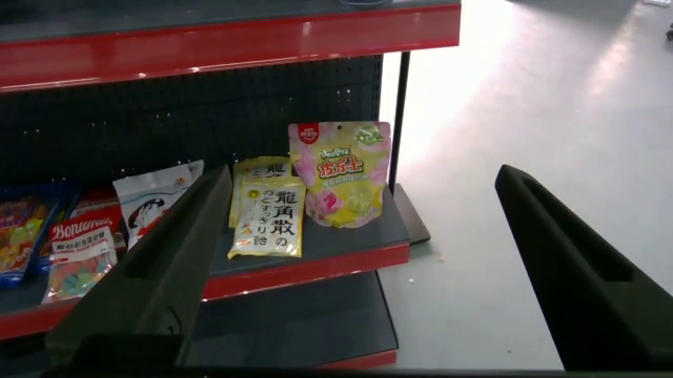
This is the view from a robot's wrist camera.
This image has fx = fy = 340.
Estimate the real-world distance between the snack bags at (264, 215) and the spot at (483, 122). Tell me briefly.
Close to 1.360m.

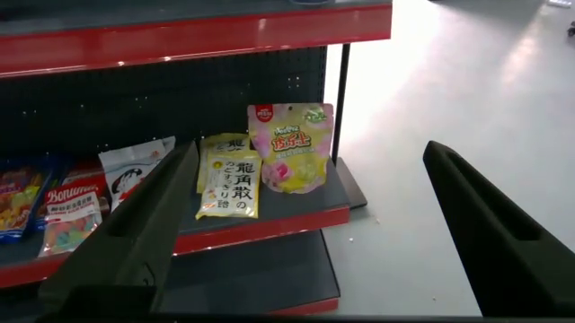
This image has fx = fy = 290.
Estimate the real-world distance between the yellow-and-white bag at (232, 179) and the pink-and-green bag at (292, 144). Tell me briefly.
Close to 0.172m.

